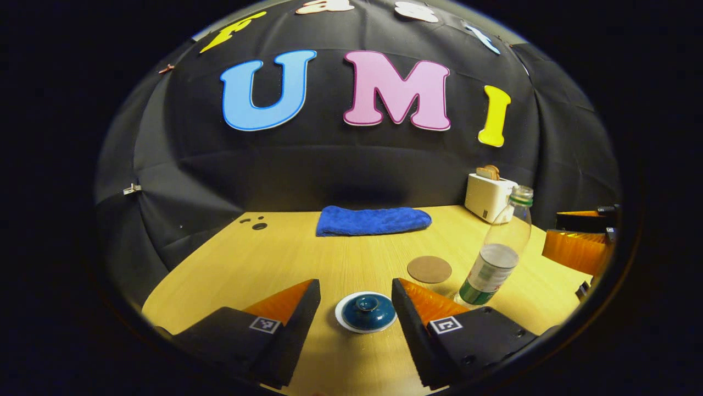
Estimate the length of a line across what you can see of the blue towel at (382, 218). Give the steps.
Physical size ≈ 34.5 cm
Edge pixels: (318, 221), (430, 217)
Size in the image = √((430 - 318)² + (221 - 217)²) = 112 px
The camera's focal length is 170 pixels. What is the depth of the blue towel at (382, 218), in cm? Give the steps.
Depth = focal length × physical size / size in the image = 170 × 34.5 / 112 = 52.4 cm
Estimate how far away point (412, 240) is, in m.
0.440
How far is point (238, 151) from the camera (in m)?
0.493
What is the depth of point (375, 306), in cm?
16.4
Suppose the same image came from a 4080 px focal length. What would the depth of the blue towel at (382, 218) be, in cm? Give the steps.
Depth = focal length × physical size / size in the image = 4080 × 34.5 / 112 = 1256.8 cm
